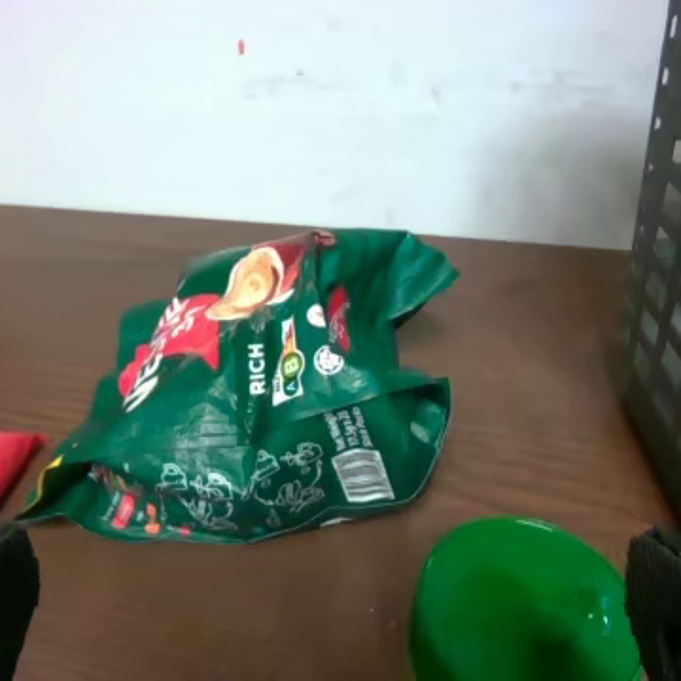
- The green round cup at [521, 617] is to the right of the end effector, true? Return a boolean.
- True
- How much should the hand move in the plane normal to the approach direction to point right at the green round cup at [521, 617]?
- Right 5.7 cm, down 8.0 cm
